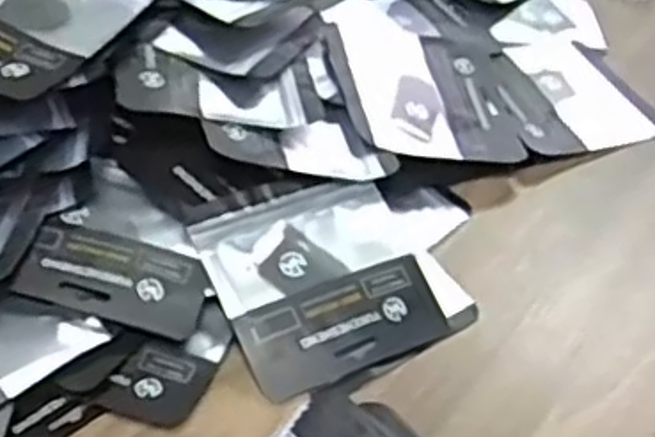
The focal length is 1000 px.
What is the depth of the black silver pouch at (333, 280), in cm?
50.2
